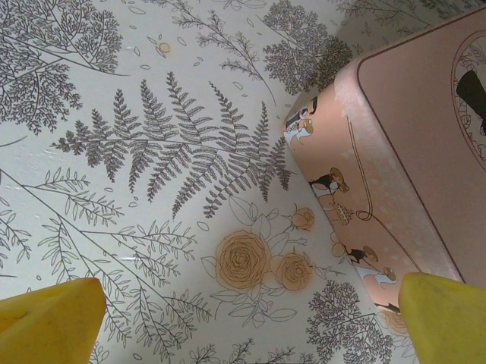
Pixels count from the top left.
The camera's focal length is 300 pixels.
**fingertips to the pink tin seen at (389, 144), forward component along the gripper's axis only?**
80 mm

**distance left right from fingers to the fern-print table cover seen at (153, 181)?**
left 62 mm

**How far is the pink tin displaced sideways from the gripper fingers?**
right 74 mm

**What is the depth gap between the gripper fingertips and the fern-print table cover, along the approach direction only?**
103 mm

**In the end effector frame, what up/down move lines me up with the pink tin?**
up 22 mm

